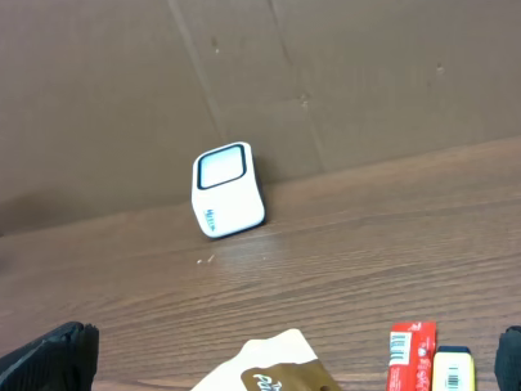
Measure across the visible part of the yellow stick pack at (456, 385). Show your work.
Real size ≈ 2.5 cm
Edges: (432, 385), (475, 385)
Size in pixels = 475 − 432 = 43 px
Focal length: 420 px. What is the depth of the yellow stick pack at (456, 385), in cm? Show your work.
Distance = focal length × real size / size in pixels = 420 × 2.5 / 43 = 24.4 cm
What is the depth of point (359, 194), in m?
0.55
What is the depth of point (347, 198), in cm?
55.0
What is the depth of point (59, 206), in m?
0.84
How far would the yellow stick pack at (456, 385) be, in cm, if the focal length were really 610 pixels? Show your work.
Distance = focal length × real size / size in pixels = 610 × 2.5 / 43 = 35.5 cm
